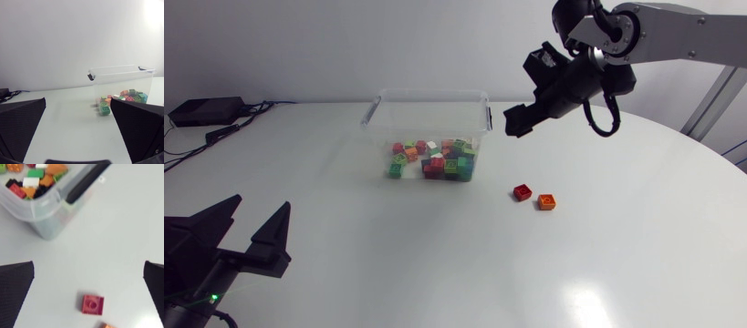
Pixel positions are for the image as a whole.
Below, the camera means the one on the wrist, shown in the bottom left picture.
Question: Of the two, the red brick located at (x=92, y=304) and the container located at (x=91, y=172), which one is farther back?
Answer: red brick

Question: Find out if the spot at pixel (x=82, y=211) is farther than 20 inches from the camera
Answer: No

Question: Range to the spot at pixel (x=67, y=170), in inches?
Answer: 12.4

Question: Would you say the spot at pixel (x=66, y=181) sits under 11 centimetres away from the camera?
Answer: No

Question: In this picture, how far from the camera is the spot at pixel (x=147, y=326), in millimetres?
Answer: 289

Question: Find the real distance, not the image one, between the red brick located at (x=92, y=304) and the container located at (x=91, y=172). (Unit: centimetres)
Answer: 20.3

